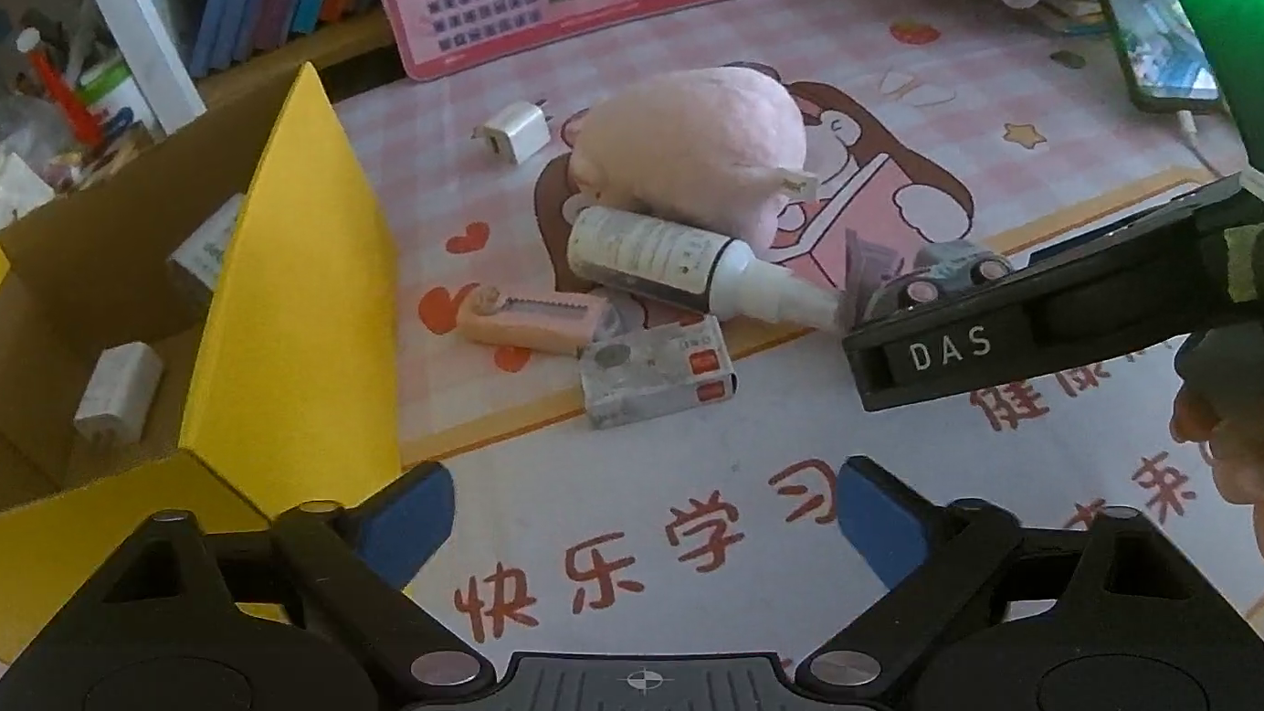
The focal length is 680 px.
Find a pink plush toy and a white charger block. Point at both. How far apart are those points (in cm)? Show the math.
Pink plush toy: at (703, 149), depth ≈ 26.5 cm
White charger block: at (121, 392), depth ≈ 27.5 cm
Gap in the image plane ≈ 31.6 cm
Depth gap = 27.5 − 26.5 = 1.0 cm
Straight-line distance = √(gap in the image plane² + depth gap²) = √(31.6² + 1.0²) = 31.6 cm
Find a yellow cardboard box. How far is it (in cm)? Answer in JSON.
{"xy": [272, 413], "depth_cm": 16.3}
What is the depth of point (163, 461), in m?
0.12
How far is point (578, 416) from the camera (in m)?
0.26
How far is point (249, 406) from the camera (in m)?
0.15
